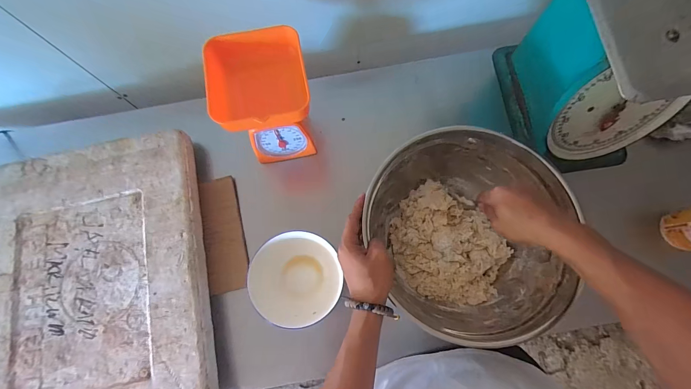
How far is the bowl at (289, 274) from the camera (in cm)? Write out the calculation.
Edge pixels: (293, 231), (293, 329)
Real size ≈ 17.3 cm
Size in the image = 329 − 231 = 98 px
Focal length ≈ 300 px
Distance from the camera = focal length × real size ÷ size in the image = 300 × 17.3 ÷ 98 = 53.0 cm
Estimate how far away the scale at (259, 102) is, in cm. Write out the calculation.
Edge pixels: (248, 30), (270, 163)
Real size ≈ 24.4 cm
Size in the image = √((270 − 248)² + (163 − 30)²) = 135 px
Distance from the camera = focal length × real size ÷ size in the image = 300 × 24.4 ÷ 135 = 54.2 cm
